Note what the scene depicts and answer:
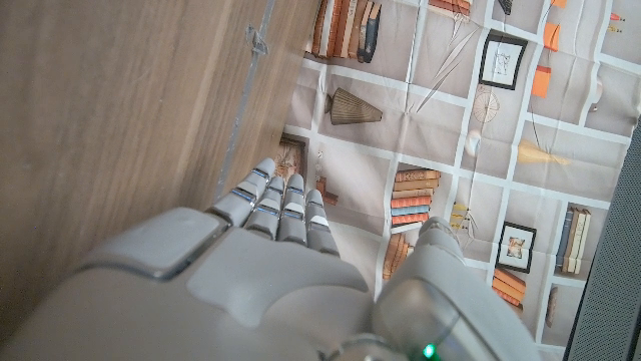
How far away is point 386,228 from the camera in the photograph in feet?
1.719

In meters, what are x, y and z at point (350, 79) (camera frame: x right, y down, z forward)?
(0.059, -0.230, 0.510)

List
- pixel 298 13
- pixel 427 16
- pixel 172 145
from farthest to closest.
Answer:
pixel 427 16 > pixel 298 13 > pixel 172 145

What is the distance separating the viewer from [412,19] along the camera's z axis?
50.4cm

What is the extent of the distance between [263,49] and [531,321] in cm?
83.6

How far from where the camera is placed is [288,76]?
42.1cm

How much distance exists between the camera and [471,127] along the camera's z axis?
0.532m

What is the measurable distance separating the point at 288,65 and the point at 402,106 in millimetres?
274

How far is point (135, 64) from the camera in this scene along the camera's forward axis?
110 millimetres

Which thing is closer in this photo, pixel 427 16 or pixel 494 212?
pixel 427 16

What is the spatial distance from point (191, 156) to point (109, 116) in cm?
7.5

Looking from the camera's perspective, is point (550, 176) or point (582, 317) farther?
point (582, 317)

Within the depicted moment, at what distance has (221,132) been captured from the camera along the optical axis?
21.8 cm

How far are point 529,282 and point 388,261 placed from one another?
0.378 m

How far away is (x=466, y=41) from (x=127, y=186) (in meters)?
0.665

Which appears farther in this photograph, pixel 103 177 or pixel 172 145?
pixel 172 145

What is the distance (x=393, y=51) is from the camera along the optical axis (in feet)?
1.665

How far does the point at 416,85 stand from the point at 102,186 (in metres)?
0.563

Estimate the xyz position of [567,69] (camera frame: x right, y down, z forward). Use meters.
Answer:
(0.586, -0.264, 0.537)

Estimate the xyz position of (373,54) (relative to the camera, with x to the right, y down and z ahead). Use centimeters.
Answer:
(11.1, -28.1, 50.6)

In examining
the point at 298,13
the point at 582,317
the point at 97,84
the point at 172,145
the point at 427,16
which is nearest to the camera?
the point at 97,84

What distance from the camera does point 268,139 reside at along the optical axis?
0.400 meters

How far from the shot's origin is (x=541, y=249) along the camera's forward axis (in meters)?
0.570
